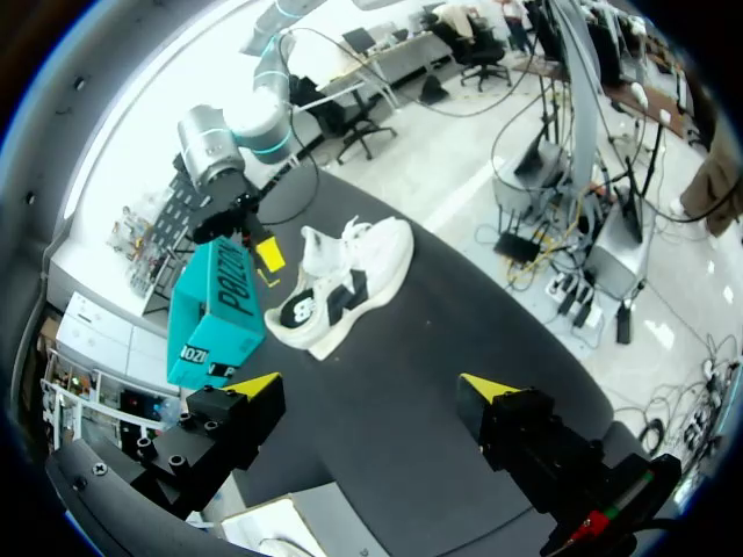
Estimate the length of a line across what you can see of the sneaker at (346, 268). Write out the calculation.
Physical size ≈ 24.2 cm
Edges: (310, 352), (366, 223)
Apparent size = √((366 - 310)² + (352 - 223)²) = 141 px
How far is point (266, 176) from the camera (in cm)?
282.4
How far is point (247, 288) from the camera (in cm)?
60.6
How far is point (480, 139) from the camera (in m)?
1.549
